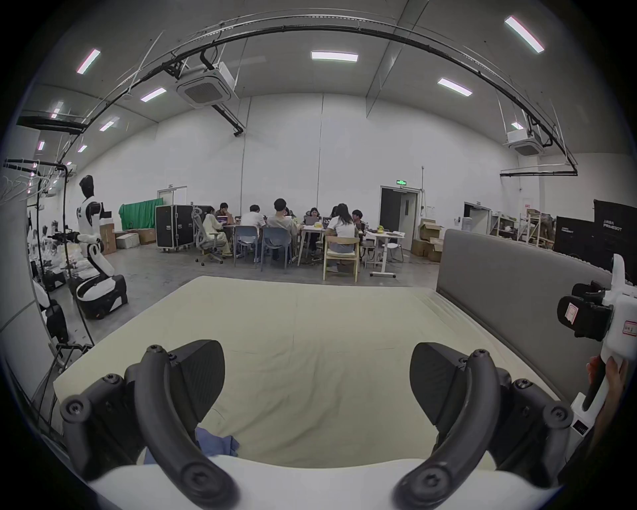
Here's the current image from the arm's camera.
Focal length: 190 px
Q1. From the camera's point of view, how much farther is the spot at (245, 198) than the spot at (484, 280)? In feet, please. Round it. Tell me briefly.
A1. It's 17 feet deeper.

Q2. How far is it from the spot at (324, 294) over to the spot at (206, 228)? In feet, please. Round it. Tell me briefly.
A2. Looks like 11 feet.

Q3. Looking at this photo, what's the depth of the spot at (431, 213)? In feet, please. Round it. Tell me briefly.
A3. Maybe 20 feet.

Q4. Let me know the depth of the spot at (206, 228). In feet, please. Round it. Tell me briefly.
A4. It's roughly 11 feet from the lens.

